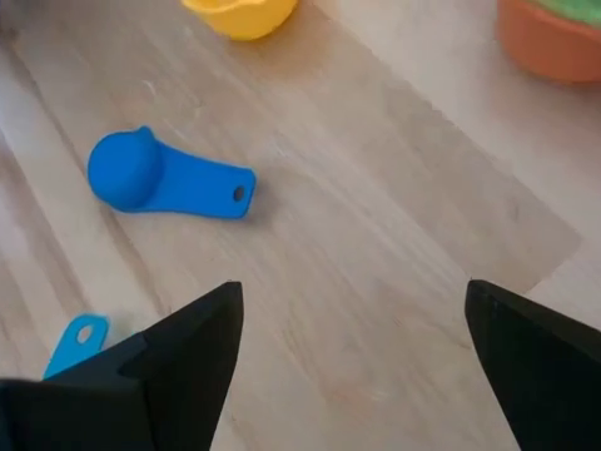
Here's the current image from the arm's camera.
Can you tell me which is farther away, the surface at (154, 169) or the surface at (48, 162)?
The surface at (48, 162).
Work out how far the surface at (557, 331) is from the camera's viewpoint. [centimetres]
About 7.2 centimeters.
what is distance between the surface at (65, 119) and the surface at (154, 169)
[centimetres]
About 10.7 centimeters.
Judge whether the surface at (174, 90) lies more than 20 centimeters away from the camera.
Yes.
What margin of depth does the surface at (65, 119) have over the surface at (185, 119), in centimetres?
About 4.1 centimeters.
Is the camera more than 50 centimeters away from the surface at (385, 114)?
No.
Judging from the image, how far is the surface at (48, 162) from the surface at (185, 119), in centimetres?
About 12.1 centimeters.
